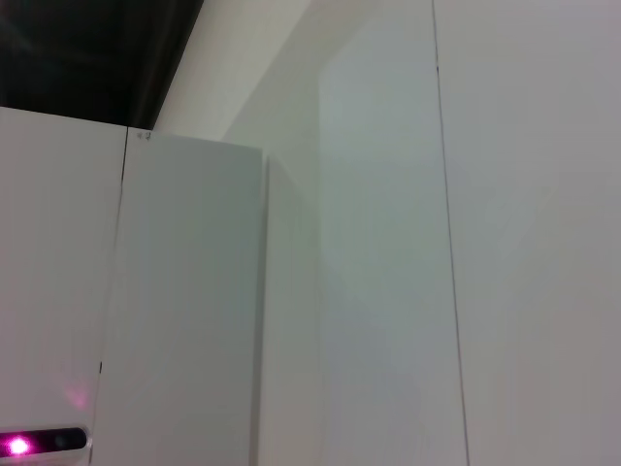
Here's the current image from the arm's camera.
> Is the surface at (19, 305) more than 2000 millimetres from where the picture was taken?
No
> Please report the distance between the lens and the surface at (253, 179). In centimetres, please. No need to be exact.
The surface at (253, 179) sits 166 centimetres from the camera.
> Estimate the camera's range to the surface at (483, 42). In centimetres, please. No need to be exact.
From where the picture was taken, the surface at (483, 42) is about 78 centimetres away.
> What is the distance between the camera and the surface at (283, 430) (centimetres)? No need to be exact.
The range from the camera to the surface at (283, 430) is 131 centimetres.
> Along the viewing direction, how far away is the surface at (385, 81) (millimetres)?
The surface at (385, 81) lies at roughly 1006 millimetres from the camera.
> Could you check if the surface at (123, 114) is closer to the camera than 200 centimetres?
No
